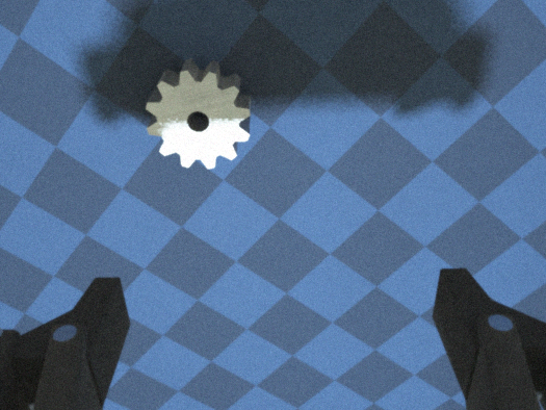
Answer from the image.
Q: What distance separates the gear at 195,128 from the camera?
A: It's 189 mm away.
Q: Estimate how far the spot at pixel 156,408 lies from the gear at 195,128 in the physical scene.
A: I get 174 mm.
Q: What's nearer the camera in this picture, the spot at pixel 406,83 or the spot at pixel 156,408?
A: The spot at pixel 406,83 is the nearer one.
